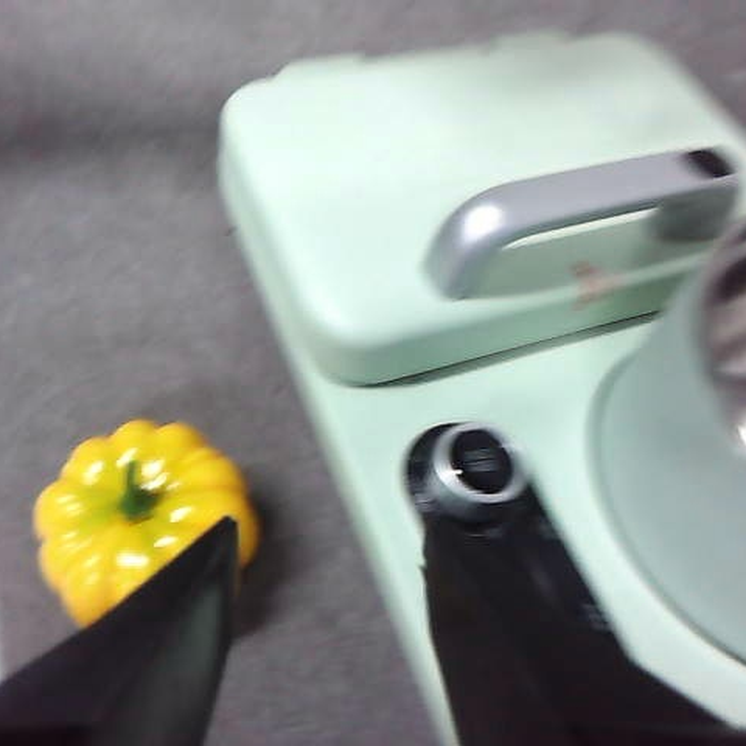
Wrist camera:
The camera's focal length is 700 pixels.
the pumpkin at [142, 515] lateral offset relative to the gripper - Left 6.8 centimetres.
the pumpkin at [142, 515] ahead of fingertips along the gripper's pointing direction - 11.5 centimetres.
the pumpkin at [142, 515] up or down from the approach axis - Down.
